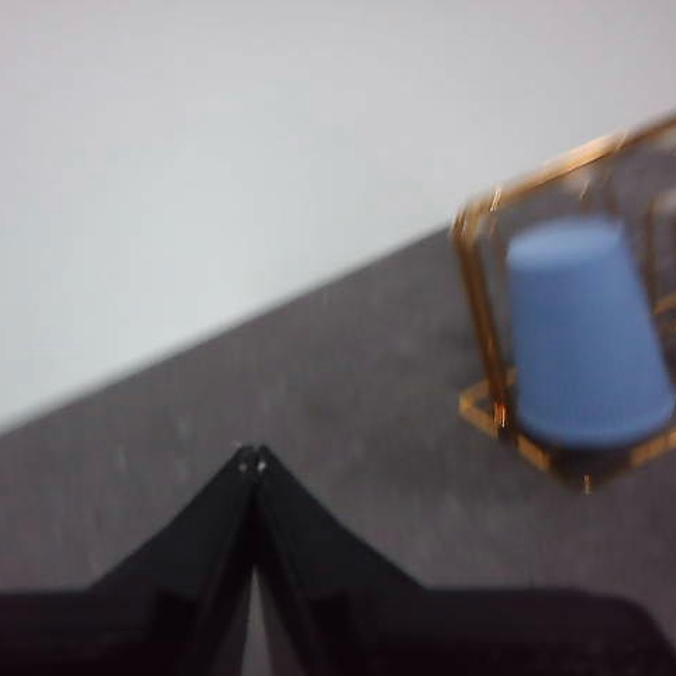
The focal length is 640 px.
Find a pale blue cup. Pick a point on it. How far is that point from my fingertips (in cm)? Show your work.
Where the fingertips would meet: pixel (252, 468), depth ≈ 13.3 cm
Pale blue cup: pixel (595, 383), depth ≈ 34.3 cm
Forward = object depth - fingertip depth = 34.3 - 13.3 = 21.0 cm
Right of the fingertips ≈ 18.3 cm
Down from the fingertips ≈ -0.3 cm
Straight-line distance = √(forward² + right² + down²) = √(21.0² + 18.3² + (-0.3)²) = 27.9 cm
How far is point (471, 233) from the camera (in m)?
0.400
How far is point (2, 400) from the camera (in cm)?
75.5
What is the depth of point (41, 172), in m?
0.691
